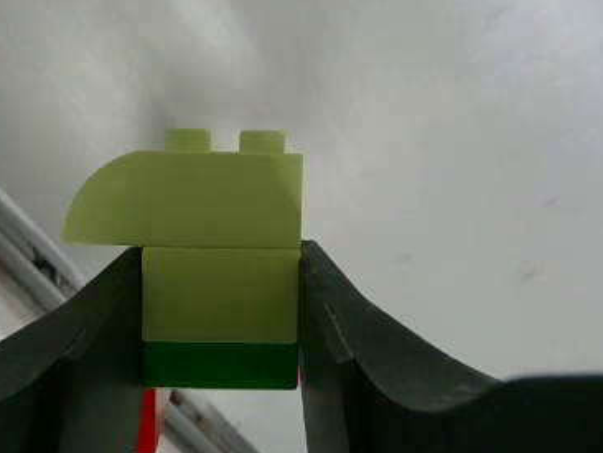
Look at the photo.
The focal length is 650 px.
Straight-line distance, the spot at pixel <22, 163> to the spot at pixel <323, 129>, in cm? About 11.5 cm, straight-line.
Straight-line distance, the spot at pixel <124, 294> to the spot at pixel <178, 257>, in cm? About 2.2 cm, straight-line.
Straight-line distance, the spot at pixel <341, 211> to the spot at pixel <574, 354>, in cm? About 13.5 cm, straight-line.
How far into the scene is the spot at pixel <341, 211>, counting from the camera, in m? Around 0.260 m.
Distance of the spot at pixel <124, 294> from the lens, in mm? It's roughly 111 mm from the lens.
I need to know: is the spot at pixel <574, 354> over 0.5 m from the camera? no
